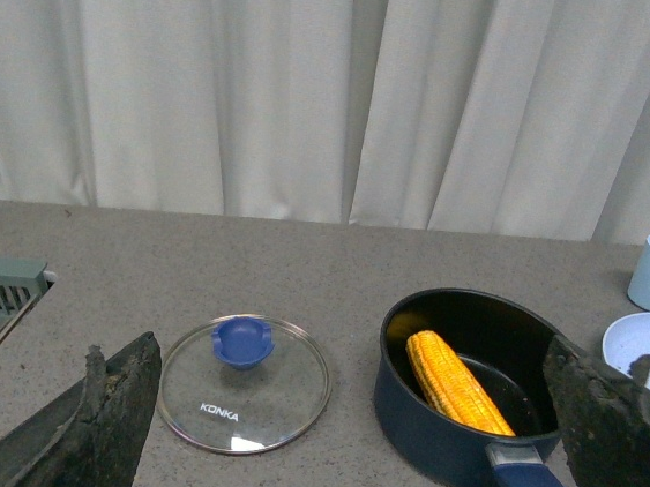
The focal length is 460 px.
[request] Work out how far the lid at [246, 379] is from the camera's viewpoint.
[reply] 448 mm
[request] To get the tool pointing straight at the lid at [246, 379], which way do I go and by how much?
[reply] 68 mm to the left; 252 mm down
